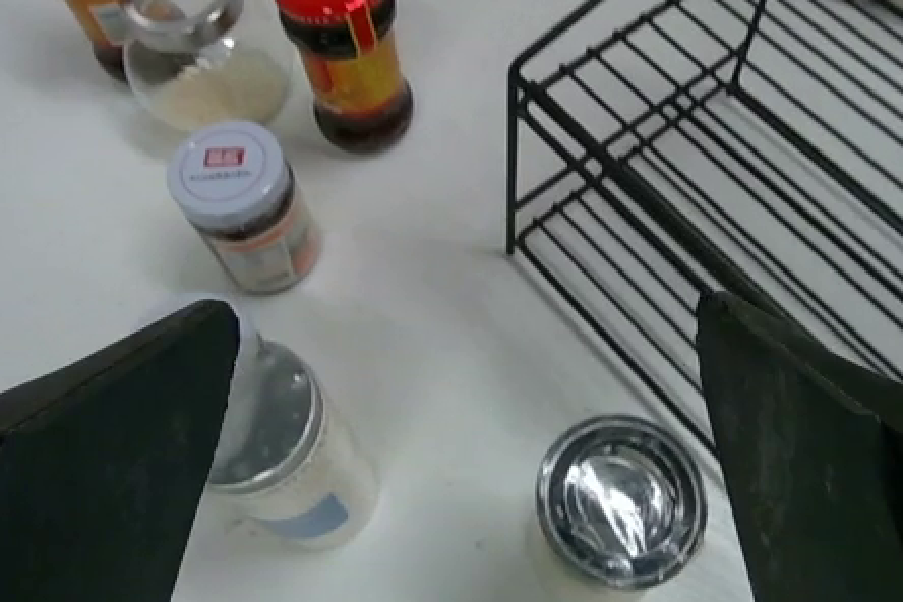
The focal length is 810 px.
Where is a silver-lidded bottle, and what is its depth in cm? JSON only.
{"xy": [617, 529], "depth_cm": 28.8}
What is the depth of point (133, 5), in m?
0.47
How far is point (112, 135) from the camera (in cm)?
54.3
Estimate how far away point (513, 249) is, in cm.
49.2
